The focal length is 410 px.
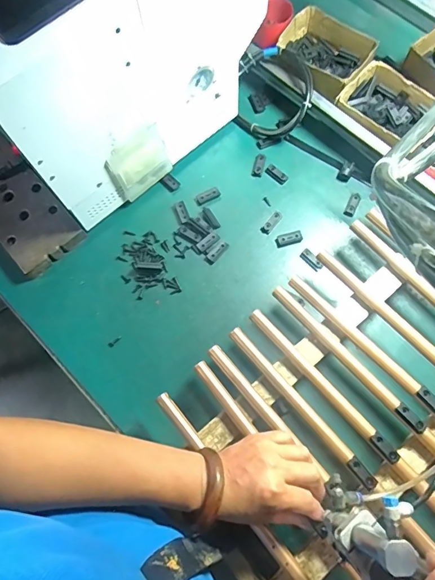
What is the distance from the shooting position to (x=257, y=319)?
50.7 centimetres

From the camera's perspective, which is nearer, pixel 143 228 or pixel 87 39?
pixel 87 39

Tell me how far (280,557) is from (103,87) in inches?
20.49

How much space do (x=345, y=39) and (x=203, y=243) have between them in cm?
40.8

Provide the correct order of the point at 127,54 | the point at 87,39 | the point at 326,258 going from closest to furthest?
1. the point at 87,39
2. the point at 127,54
3. the point at 326,258

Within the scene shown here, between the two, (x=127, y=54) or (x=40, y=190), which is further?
(x=40, y=190)

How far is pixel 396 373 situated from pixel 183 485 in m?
0.274

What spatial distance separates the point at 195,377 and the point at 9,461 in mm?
267

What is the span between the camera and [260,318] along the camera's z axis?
0.508 metres

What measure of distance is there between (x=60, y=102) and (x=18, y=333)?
1244mm

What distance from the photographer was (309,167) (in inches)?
25.17

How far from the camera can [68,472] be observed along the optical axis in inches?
13.89

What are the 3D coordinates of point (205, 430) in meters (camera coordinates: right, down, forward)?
(-0.014, 0.166, 0.488)

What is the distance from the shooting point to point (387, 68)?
629mm

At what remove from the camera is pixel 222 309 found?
0.581 m

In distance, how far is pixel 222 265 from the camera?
60.0cm

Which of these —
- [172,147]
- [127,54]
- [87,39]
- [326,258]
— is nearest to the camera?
[87,39]

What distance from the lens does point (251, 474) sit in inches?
15.81

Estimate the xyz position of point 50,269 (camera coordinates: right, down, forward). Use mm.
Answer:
(-247, -31, 615)

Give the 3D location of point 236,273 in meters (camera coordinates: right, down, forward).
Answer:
(0.028, -0.024, 0.597)

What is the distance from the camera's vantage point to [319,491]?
1.373 feet

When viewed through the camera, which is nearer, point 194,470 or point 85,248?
point 194,470

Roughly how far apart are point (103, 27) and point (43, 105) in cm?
9.1
